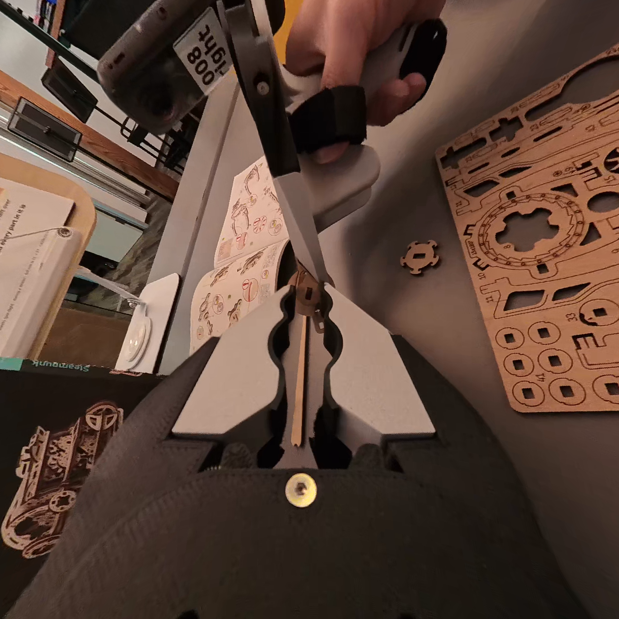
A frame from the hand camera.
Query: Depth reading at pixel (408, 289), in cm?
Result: 16.1 centimeters
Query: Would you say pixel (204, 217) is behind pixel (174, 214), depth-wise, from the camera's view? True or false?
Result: False
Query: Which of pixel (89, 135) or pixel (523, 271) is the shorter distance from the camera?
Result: Pixel (523, 271)
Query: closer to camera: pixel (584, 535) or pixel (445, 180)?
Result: Pixel (584, 535)
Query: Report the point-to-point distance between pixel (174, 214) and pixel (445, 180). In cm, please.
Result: 53.4 centimeters
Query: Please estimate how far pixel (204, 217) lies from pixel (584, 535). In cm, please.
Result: 47.8 centimeters
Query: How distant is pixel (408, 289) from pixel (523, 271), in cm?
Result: 5.5 centimeters
